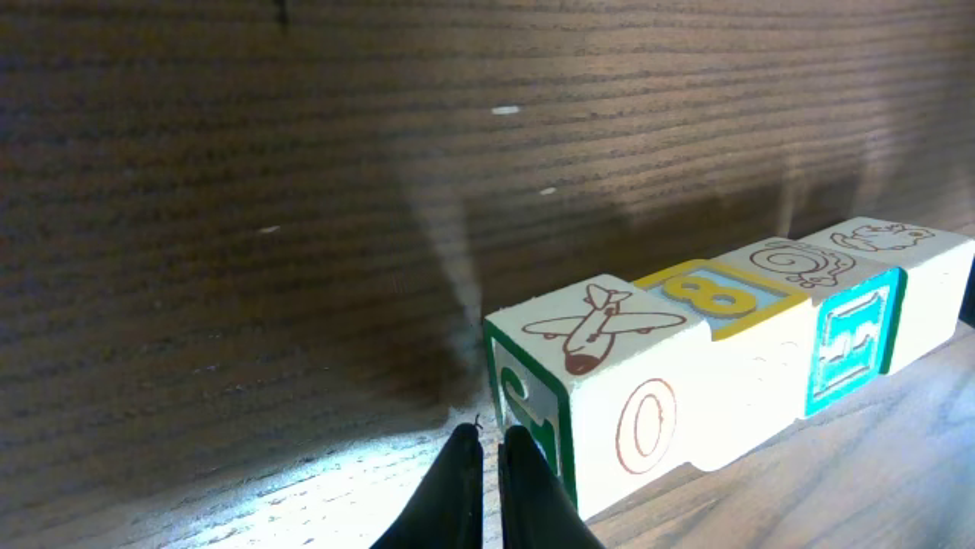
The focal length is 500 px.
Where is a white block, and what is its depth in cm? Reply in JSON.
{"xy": [930, 252], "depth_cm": 11.5}
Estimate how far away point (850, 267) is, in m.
0.11
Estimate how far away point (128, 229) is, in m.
0.07
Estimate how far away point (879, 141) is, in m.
0.15
